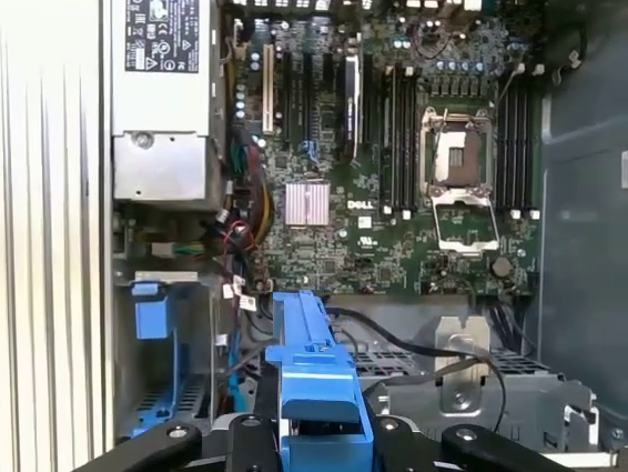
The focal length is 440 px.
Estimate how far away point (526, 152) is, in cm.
46.2
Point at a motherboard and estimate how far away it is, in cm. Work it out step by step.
Location: (395, 127)
Opposite edges: (386, 11), (391, 293)
Apparent span = √((391 − 386)² + (293 − 11)²) = 282 px
True span ≈ 29.4 cm
Distance = focal length × true span / apparent span = 440 × 29.4 / 282 = 45.9 cm
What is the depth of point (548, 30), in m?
0.446
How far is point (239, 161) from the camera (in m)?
0.429
